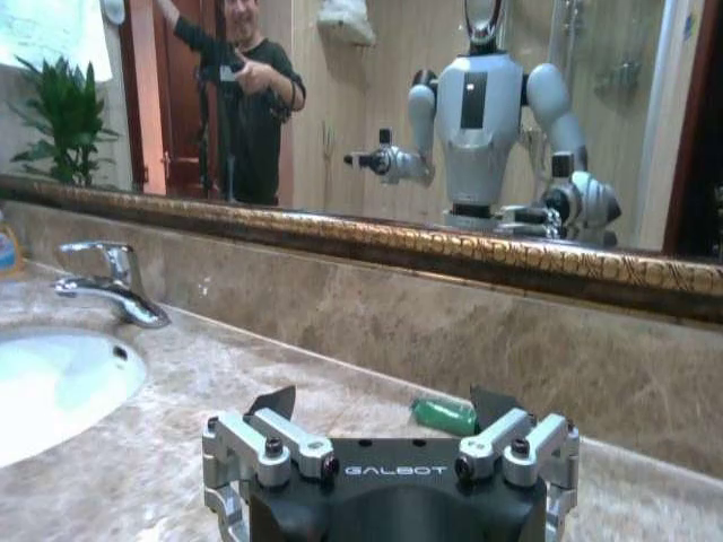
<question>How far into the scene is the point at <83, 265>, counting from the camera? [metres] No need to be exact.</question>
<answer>Roughly 0.89 m.</answer>
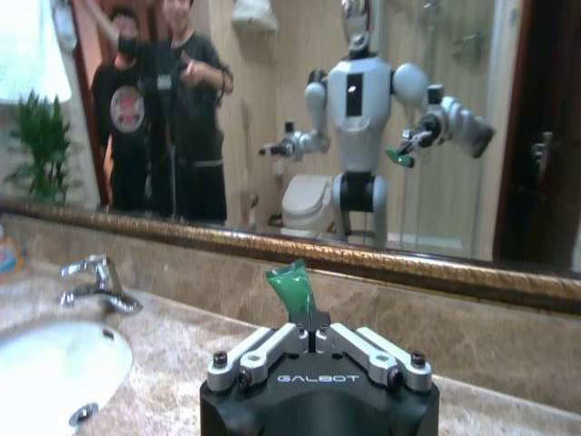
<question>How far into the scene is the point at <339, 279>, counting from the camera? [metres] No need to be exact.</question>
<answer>Roughly 0.59 m.</answer>
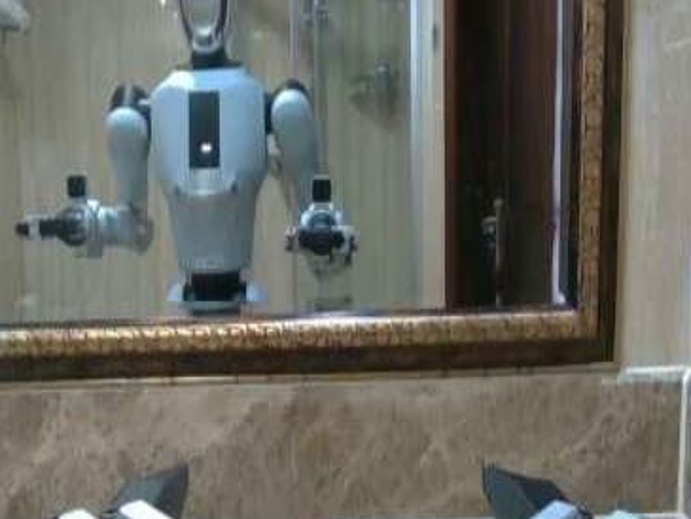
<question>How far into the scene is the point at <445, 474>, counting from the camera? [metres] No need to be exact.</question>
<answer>Roughly 0.69 m.</answer>
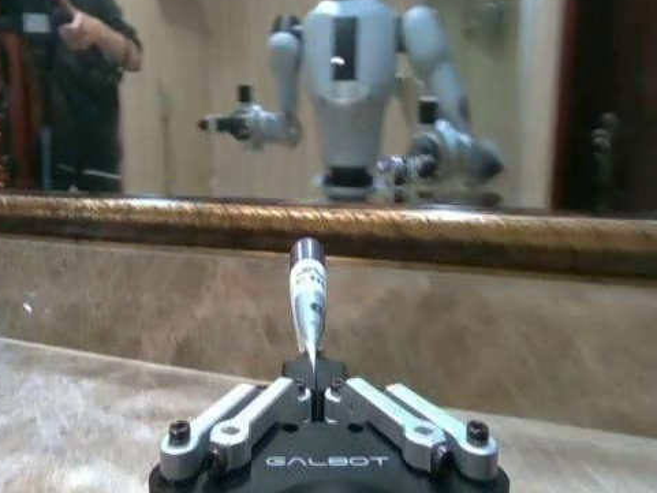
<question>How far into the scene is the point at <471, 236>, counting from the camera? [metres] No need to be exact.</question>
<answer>Roughly 0.49 m.</answer>
